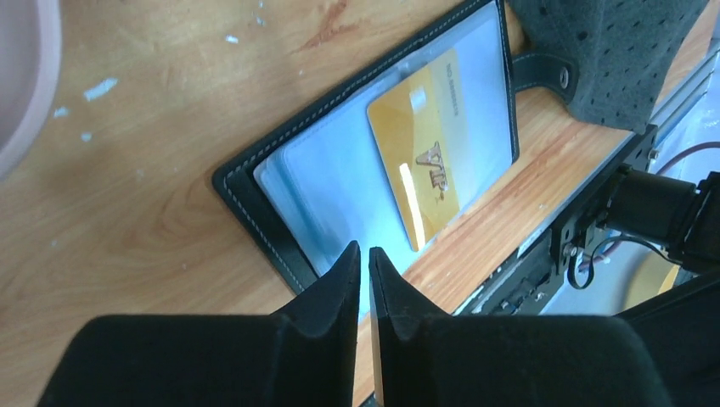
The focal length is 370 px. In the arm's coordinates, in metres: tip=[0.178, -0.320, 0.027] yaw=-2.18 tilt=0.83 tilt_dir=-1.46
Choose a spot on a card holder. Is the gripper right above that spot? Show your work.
Card holder: at (308, 173)
Where the gripper would land: (349, 243)
Error right in the picture ≈ -0.020 m
Error up in the picture ≈ 0.035 m
Picture right, in the arm's axes = (cos(yaw), sin(yaw)) = (cos(-2.18), sin(-2.18)) = (-0.572, -0.820)
Picture up, in the arm's axes = (-sin(yaw), cos(yaw)) = (0.820, -0.572)
Move = error right × picture right + error up × picture up = -0.020 × (-0.572, -0.820) + 0.035 × (0.820, -0.572) = (0.040, -0.004) m
Target = tip + move = (0.178, -0.320) + (0.040, -0.004) = (0.218, -0.324) m
Distance to move = √(0.040² + (-0.004)²) = 0.040 m
Lined up (within 0.02 m)? 0.040 ≥ 0.02, so no
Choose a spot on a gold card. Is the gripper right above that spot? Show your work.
Gold card: at (416, 114)
Where the gripper would land: (349, 243)
Error right in the picture ≈ 0.033 m
Error up in the picture ≈ 0.052 m
Picture right, in the arm's axes = (cos(yaw), sin(yaw)) = (cos(-2.18), sin(-2.18)) = (-0.572, -0.820)
Picture up, in the arm's axes = (-sin(yaw), cos(yaw)) = (0.820, -0.572)
Move = error right × picture right + error up × picture up = 0.033 × (-0.572, -0.820) + 0.052 × (0.820, -0.572) = (0.024, -0.057) m
Target = tip + move = (0.178, -0.320) + (0.024, -0.057) = (0.202, -0.377) m
Distance to move = √(0.024² + (-0.057)²) = 0.062 m
Lined up (within 0.02 m)? 0.062 ≥ 0.02, so no
